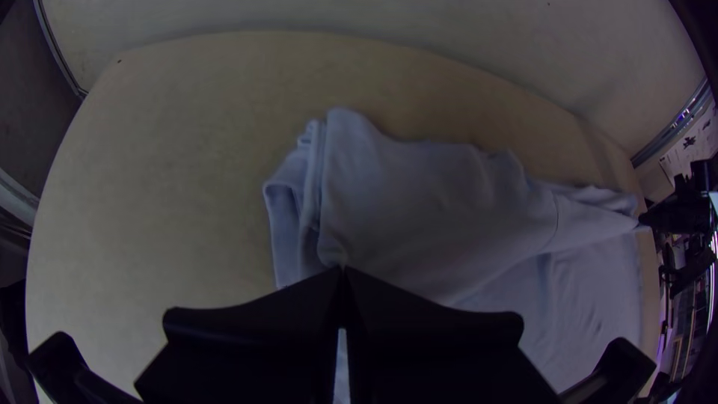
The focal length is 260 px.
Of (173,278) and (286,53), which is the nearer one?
(173,278)

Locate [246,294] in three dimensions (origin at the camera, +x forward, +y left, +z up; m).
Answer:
(0.141, 0.058, -0.054)

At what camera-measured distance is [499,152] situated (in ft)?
0.729

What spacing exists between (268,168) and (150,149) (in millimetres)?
110

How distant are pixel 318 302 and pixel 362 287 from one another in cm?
1.6

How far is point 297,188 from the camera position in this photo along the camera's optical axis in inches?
6.32

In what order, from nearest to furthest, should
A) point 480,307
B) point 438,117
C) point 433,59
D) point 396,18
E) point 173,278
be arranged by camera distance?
point 173,278 < point 480,307 < point 438,117 < point 396,18 < point 433,59

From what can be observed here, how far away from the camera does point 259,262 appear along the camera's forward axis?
0.151 meters

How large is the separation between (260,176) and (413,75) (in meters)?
0.200

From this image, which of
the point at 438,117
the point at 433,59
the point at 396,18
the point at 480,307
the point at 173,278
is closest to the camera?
the point at 173,278

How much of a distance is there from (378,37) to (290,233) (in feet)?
0.916

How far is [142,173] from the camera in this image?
159 mm

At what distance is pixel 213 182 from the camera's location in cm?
16.6

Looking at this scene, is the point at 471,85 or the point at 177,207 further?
the point at 471,85

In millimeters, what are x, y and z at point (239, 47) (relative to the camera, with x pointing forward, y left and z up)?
(233, 115, 177)

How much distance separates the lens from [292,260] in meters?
0.147

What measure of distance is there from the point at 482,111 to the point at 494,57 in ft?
0.427

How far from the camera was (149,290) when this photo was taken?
12.8 centimetres

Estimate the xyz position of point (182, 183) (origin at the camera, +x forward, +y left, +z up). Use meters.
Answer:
(0.161, 0.116, 0.016)

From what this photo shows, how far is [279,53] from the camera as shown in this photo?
9.27 inches

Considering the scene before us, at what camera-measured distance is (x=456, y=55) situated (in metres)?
0.296

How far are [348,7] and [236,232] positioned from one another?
27.7cm

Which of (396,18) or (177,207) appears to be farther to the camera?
(396,18)
